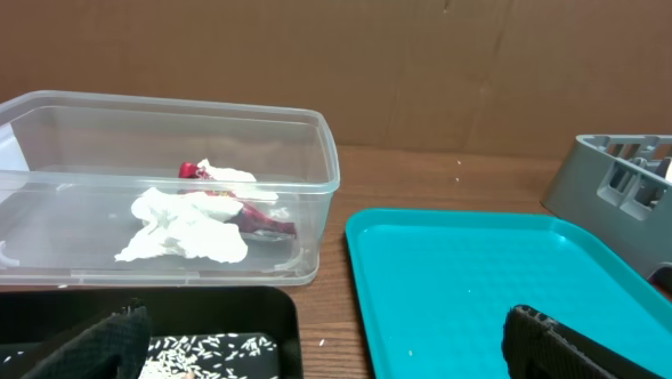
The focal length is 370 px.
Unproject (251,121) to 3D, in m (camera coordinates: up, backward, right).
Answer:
(0.077, -0.419, -0.096)

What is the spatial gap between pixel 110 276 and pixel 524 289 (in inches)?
14.80

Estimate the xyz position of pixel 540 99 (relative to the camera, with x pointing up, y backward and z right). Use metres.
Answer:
(0.151, -0.625, 0.343)

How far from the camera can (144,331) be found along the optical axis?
92 mm

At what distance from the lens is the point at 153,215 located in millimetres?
280

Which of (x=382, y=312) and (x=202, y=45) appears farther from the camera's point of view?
(x=202, y=45)

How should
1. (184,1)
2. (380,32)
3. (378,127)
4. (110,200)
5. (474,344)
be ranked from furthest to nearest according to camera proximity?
1. (378,127)
2. (380,32)
3. (184,1)
4. (474,344)
5. (110,200)

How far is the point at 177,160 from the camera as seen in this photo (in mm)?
431

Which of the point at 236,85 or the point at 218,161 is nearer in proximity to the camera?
the point at 218,161

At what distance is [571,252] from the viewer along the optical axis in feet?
1.395

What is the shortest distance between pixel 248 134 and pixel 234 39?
0.184 m

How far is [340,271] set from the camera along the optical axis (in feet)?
1.176

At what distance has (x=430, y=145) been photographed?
0.649 m

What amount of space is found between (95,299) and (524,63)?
636mm

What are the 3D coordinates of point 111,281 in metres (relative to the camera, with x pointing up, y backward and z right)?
(-0.076, -0.299, -0.185)

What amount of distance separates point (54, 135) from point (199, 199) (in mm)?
250

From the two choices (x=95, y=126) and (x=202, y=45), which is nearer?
(x=95, y=126)

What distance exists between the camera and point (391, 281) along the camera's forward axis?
1.140 ft

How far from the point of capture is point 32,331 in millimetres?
248

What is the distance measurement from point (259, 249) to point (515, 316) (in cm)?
25.4

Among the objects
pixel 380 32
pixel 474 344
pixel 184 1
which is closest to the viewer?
pixel 474 344

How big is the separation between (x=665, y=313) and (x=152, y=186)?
0.461 m

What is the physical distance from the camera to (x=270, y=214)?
11.48 inches
